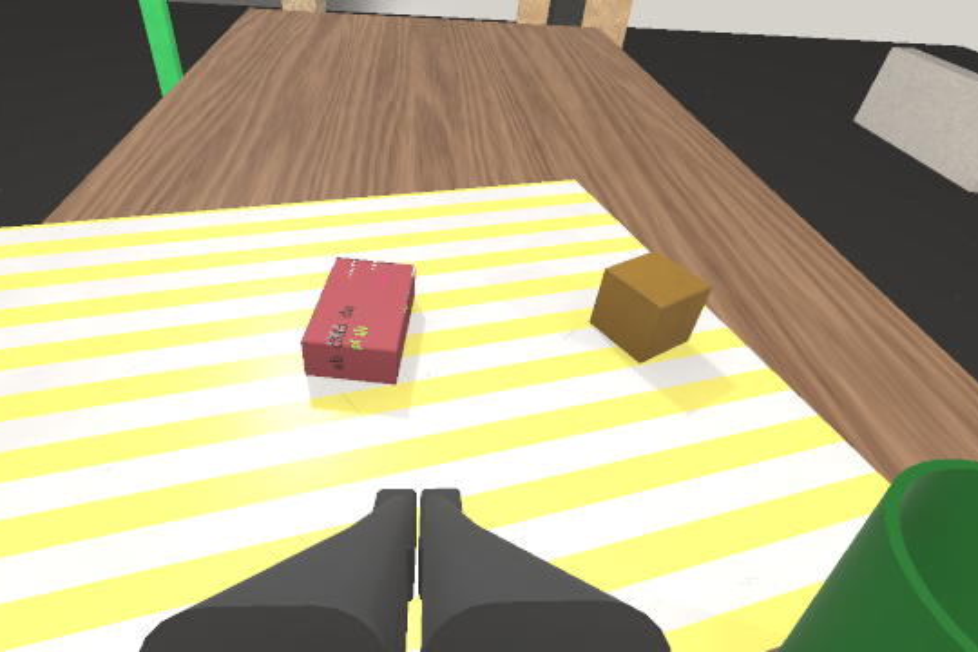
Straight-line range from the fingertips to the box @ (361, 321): 15.4 centimetres.
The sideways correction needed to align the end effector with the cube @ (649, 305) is 11.0 centimetres to the right.
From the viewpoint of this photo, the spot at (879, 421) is 28.0 centimetres away.
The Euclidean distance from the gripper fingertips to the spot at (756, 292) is 31.2 centimetres.
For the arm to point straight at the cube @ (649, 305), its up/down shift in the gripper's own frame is 3.5 centimetres up.
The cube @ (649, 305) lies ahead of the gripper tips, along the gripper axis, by 15.2 centimetres.
